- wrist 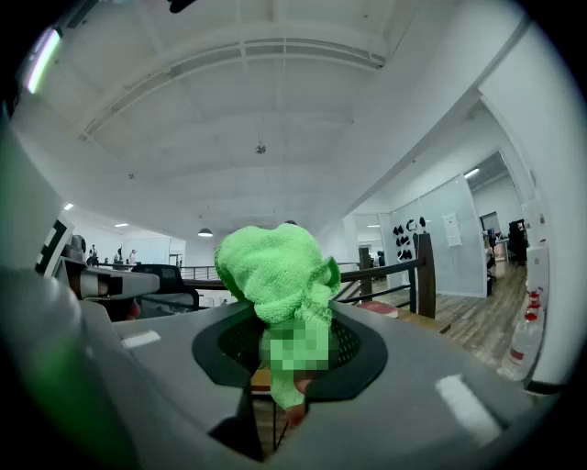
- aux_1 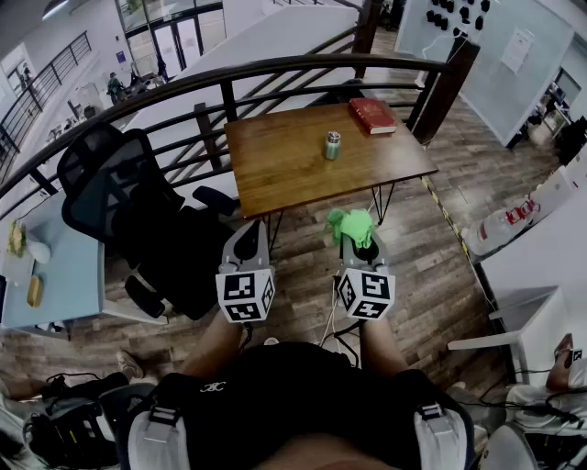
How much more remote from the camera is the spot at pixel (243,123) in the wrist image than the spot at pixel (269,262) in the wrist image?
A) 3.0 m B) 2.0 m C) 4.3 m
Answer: B
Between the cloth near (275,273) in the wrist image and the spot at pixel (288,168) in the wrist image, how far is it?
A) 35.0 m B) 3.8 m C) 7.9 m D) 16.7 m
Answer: B
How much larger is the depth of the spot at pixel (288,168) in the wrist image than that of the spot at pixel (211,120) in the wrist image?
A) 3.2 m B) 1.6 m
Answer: B
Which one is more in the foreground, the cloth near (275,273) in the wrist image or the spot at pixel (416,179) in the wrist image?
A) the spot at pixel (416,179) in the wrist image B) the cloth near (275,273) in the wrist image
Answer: B
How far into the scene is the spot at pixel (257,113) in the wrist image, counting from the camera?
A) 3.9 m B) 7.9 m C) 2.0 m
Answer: C
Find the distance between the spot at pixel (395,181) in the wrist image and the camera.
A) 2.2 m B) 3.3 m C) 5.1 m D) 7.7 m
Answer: B
